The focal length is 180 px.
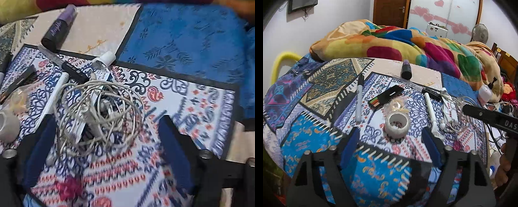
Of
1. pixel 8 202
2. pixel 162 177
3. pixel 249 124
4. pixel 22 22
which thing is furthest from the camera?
pixel 22 22

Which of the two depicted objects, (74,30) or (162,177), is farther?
(74,30)

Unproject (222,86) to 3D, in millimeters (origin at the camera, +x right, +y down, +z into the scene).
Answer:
(88, -12, 149)

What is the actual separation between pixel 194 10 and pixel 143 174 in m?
0.197

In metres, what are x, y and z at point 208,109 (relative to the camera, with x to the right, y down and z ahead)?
(0.071, 0.008, 0.145)

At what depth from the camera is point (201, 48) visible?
0.171 metres

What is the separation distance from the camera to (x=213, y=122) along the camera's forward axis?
0.455ft

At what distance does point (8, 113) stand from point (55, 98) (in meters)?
0.069

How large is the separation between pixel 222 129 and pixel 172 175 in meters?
0.054

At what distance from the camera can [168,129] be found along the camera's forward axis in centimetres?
10.6

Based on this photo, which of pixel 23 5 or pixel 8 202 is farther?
pixel 23 5

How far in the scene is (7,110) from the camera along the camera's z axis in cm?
18.7

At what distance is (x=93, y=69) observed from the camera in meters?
0.196

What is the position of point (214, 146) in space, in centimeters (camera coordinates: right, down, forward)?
(7.1, 3.7, 13.0)

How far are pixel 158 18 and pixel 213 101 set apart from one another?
0.125m

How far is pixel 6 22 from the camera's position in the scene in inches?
16.19

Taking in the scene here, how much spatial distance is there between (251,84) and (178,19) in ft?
0.382

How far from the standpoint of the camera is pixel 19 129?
18.9cm

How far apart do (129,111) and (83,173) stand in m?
0.071

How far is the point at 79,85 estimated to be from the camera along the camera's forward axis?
7.70 inches

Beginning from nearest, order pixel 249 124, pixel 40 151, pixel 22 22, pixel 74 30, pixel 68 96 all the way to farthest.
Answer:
pixel 40 151
pixel 249 124
pixel 68 96
pixel 74 30
pixel 22 22

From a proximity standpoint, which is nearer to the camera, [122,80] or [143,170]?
[143,170]

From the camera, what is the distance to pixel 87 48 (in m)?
0.217
